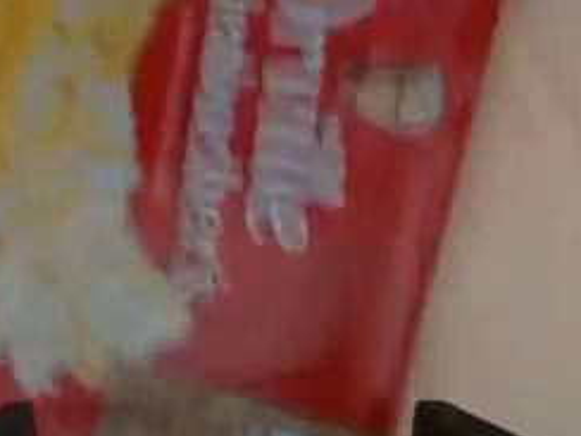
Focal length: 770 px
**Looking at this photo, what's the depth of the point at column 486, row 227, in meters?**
Along the camera's viewing axis, the point at column 486, row 227 is 0.135 meters out.

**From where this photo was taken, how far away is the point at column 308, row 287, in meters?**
Along the camera's viewing axis, the point at column 308, row 287 is 0.119 meters out.

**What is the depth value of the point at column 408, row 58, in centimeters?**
The estimated depth of the point at column 408, row 58 from the camera is 12.8 centimeters.

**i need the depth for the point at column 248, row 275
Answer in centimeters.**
Relative to the camera, the point at column 248, row 275 sits at a depth of 12.0 centimeters.

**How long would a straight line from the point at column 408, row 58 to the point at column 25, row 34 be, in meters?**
The real-world distance between the point at column 408, row 58 and the point at column 25, row 34 is approximately 0.065 meters.

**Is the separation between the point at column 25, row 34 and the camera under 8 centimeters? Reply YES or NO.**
NO.

